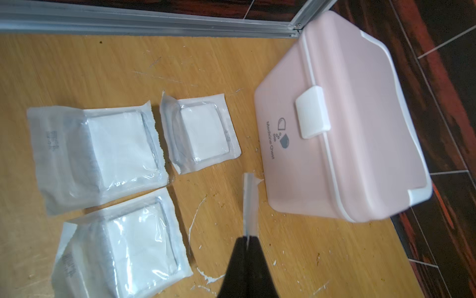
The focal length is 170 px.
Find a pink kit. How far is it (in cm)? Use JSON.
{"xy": [347, 116], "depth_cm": 15.2}
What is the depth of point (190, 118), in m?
0.235
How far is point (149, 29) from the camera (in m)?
0.250
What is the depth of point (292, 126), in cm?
21.1
